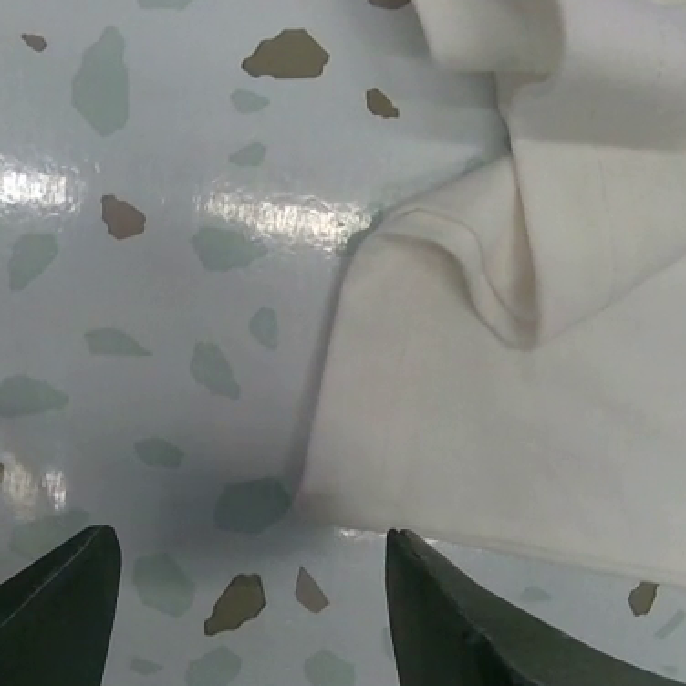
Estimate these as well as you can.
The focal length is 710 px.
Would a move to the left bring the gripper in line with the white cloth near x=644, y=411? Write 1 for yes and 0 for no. 0
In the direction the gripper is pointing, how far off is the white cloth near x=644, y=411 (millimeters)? 49
